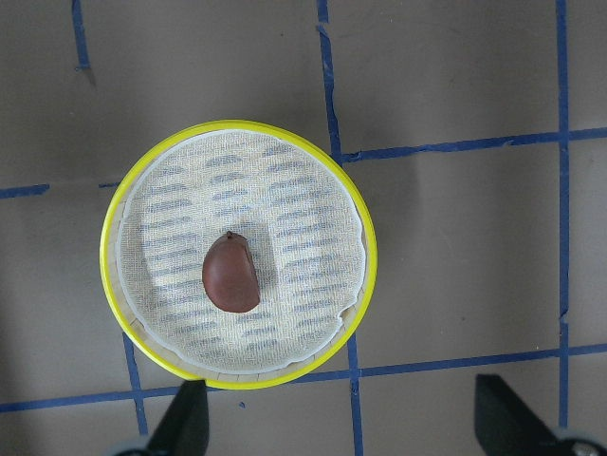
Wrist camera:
**Question:** is pixel (317, 169) behind pixel (20, 117) depth-wise
**Answer:** No.

**Question:** How far away does pixel (590, 243) sit from the point where this was shot, in centimetres?
**Answer:** From the lens, pixel (590, 243) is about 47 centimeters away.

**Question:** Give me the range from the camera to pixel (34, 84). I need it in centimetres.
**Answer:** The distance from the camera to pixel (34, 84) is 44 centimeters.

